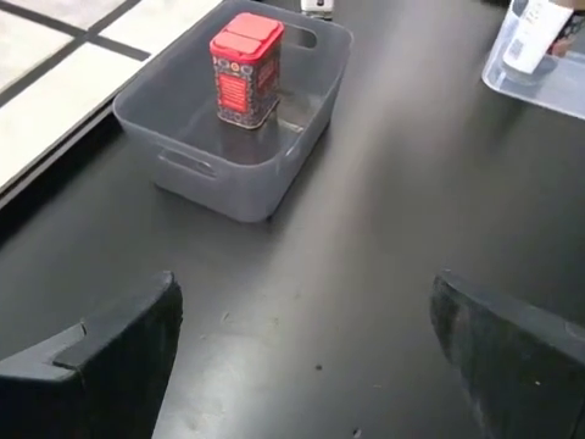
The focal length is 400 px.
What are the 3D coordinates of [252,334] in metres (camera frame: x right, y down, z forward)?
(-0.030, 0.085, 0.289)

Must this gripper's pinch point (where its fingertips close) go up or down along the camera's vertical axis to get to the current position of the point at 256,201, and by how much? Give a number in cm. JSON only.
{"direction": "up", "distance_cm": 3.4}

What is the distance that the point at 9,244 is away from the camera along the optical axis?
1.042ft

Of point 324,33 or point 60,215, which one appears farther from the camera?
point 324,33

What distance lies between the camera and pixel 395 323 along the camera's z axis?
302 mm

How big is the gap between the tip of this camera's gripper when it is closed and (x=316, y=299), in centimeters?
20.4

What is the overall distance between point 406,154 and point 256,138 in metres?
0.152

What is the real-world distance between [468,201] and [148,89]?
1.005 feet

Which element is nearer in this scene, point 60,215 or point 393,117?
point 60,215

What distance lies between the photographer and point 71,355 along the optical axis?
60 millimetres

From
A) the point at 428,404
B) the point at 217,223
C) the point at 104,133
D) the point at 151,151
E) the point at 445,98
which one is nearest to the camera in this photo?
the point at 428,404

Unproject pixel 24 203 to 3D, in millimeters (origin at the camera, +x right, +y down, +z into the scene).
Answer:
(-243, -15, 342)

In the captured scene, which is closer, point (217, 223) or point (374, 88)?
point (217, 223)

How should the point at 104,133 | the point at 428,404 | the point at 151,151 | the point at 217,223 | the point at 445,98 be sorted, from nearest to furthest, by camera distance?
the point at 428,404
the point at 151,151
the point at 217,223
the point at 104,133
the point at 445,98

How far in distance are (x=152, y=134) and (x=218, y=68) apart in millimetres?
108

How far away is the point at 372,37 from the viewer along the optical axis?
0.525 metres

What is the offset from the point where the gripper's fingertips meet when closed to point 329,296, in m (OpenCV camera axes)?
(0.025, 0.041, 0.201)

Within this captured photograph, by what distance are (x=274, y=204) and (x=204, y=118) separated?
0.461ft

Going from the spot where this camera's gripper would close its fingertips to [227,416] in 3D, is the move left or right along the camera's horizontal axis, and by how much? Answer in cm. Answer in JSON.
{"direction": "left", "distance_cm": 4.7}

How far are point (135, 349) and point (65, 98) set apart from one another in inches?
17.63

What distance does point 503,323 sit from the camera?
0.256ft

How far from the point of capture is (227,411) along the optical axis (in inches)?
10.16

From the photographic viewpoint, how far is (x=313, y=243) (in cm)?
33.8

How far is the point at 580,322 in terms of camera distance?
313 mm

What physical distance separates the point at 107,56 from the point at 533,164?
0.495 m

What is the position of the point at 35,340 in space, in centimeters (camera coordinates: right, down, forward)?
(-18.8, 8.9, 27.5)

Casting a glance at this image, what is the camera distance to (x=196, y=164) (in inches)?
11.50
